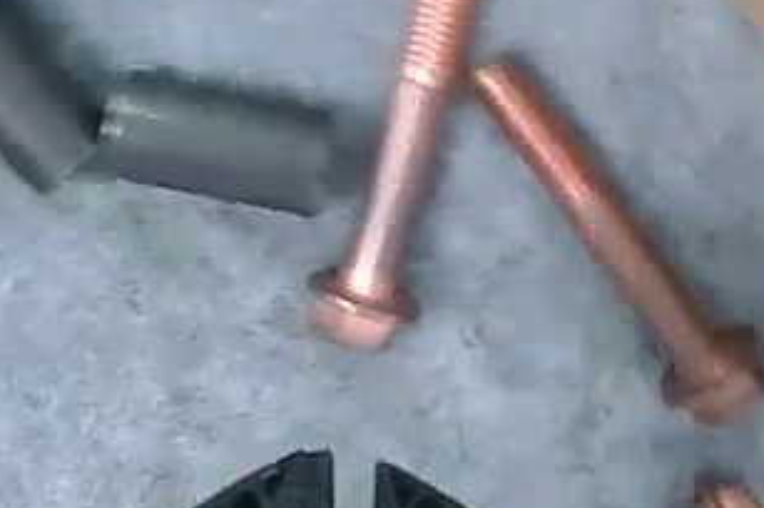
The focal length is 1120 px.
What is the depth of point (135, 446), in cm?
20.9
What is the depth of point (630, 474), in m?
0.218
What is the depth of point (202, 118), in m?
0.176
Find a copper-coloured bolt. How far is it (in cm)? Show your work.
Location: (712, 379)
Endpoints: (524, 66), (740, 415)
Size in pixels = √((740 - 524)² + (415 - 66)²) = 410 px
True size ≈ 7.2 cm
Depth = focal length · true size / size in pixels = 1120 · 7.2 / 410 = 19.7 cm
